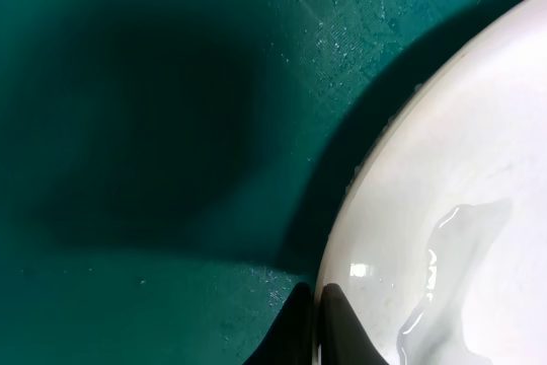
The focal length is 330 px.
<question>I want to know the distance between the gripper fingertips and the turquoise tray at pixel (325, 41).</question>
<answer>About 7.2 cm.</answer>
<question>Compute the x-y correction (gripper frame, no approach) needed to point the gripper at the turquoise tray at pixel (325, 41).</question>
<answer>0.3 cm right, then 6.8 cm up.</answer>
